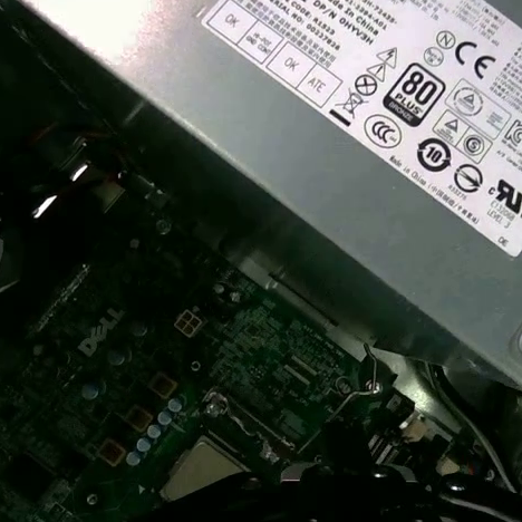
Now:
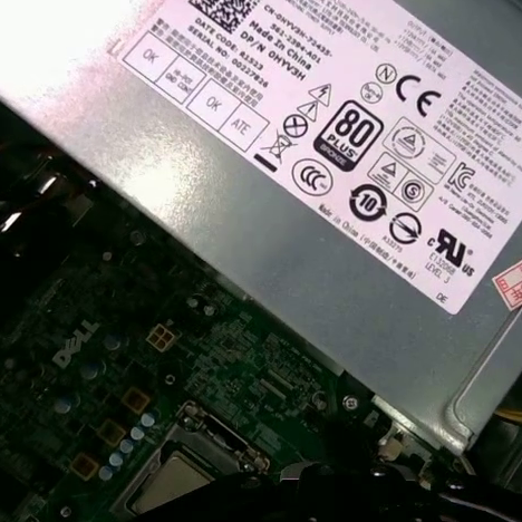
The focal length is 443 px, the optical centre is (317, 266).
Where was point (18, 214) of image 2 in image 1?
[53, 198]
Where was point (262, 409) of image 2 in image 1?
[287, 395]
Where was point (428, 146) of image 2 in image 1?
[486, 105]
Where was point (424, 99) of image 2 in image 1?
[480, 63]
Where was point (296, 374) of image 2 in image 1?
[319, 359]
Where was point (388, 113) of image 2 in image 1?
[449, 75]
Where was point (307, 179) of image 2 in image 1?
[378, 132]
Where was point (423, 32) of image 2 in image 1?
[477, 4]
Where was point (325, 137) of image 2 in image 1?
[393, 96]
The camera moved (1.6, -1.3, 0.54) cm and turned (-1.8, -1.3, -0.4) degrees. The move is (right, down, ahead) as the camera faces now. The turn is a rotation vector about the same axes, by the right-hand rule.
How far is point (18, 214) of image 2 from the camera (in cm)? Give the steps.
Match in image 1: (53, 198)
Lens distortion: small
Without the rotation = (53, 198) rotated by (1.8, 1.3, 0.4) degrees = (66, 183)
Parallax in x = 66 - 18 = 48 px
Pixels from centre = 66 - 317 = -251 px
Depth = (focal length * move right - pixels from centre * move ahead) / parallax = (443 * 1.6 - (-251) * 0.54) / 48 = (708.8 - (-135.54)) / 48 = 844.34 / 48 = 17.6 cm
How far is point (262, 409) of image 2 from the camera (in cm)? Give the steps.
Match in image 1: (287, 395)
Lens distortion: small
Without the rotation = (287, 395) rotated by (1.8, 1.3, 0.4) degrees = (296, 380)
Parallax in x = 296 - 262 = 34 px
Pixels from centre = 296 - 317 = -21 px
Depth = (focal length * move right - pixels from centre * move ahead) / parallax = (443 * 1.6 - (-21) * 0.54) / 34 = (708.8 - (-11.34)) / 34 = 720.14 / 34 = 21.2 cm
